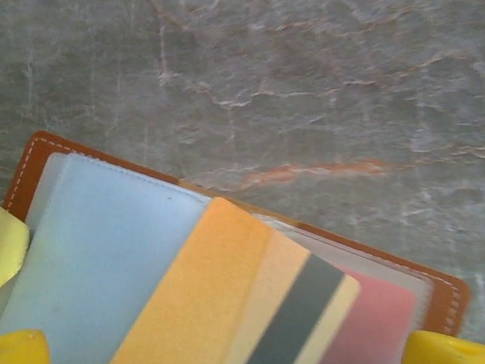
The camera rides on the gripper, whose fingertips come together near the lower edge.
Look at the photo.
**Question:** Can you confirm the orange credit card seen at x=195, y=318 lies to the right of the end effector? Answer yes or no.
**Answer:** no

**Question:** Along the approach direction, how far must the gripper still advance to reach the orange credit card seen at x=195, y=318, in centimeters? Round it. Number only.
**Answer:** 2

